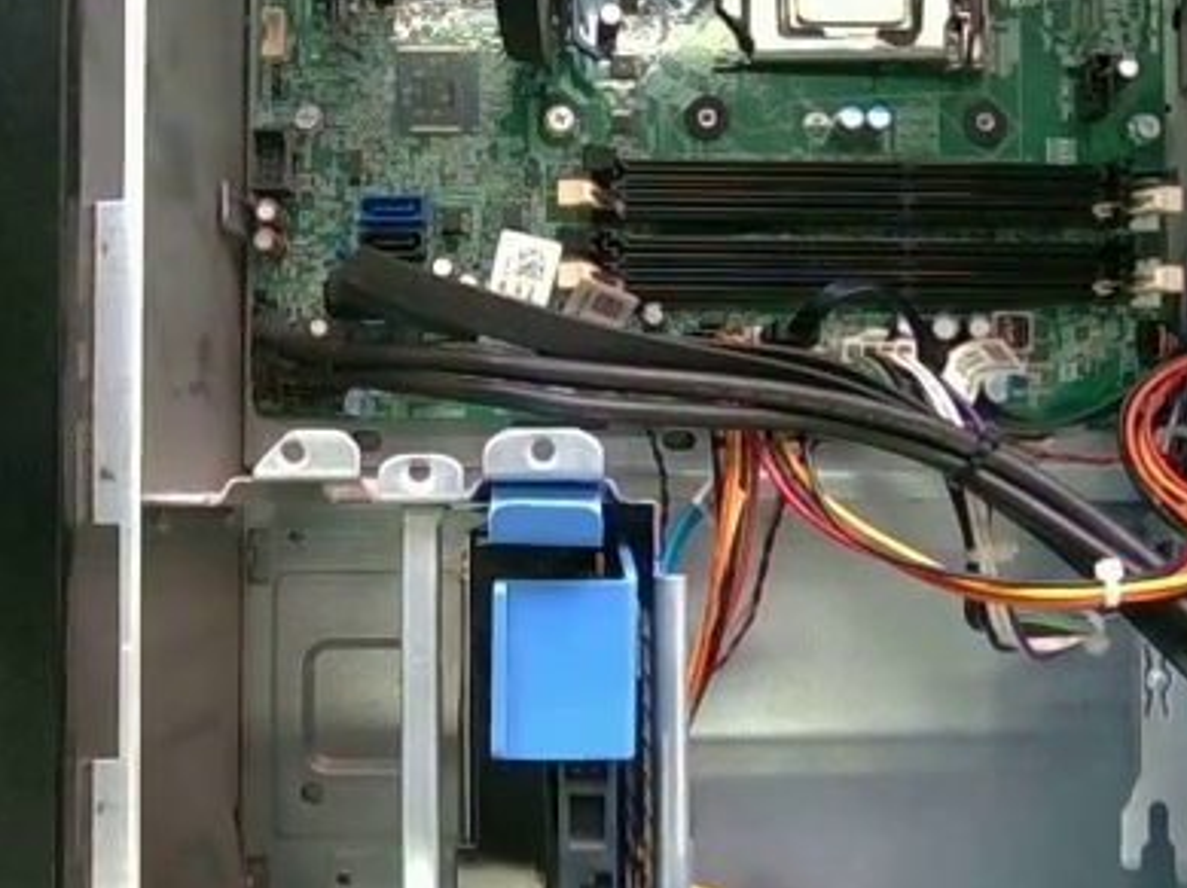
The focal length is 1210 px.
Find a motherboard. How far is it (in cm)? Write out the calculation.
Pixel: (663, 25)
Endpoints: (254, 70), (1164, 70)
Span in pixels = 1164 - 254 = 910 px
Physical span ~ 24.6 cm
Depth = focal length * physical span / span in pixels = 1210 * 24.6 / 910 = 32.7 cm
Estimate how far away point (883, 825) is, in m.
0.34
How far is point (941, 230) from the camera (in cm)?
31.7
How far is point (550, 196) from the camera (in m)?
0.32
